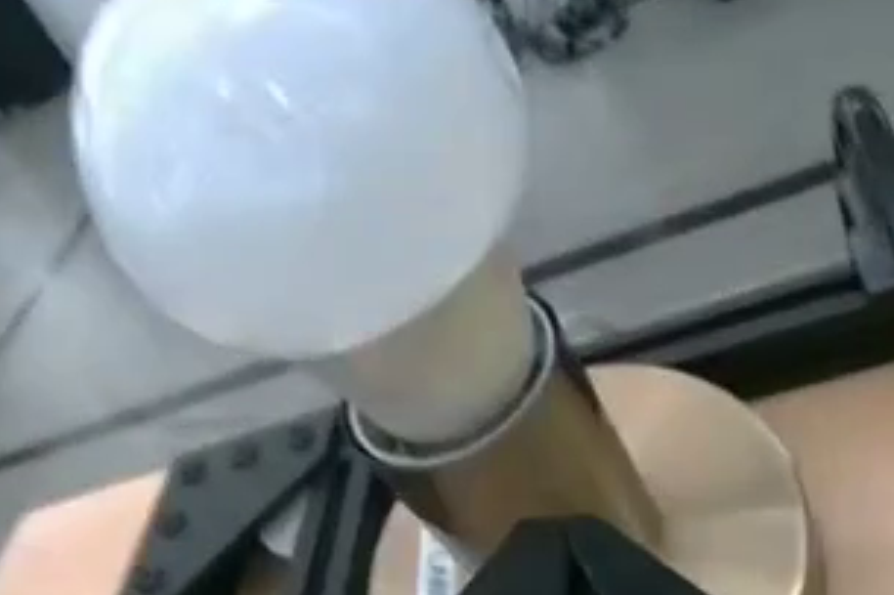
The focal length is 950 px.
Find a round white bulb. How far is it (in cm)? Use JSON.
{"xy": [303, 109], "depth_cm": 10.6}
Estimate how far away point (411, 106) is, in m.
0.110
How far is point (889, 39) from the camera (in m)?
1.927
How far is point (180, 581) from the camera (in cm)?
24.6
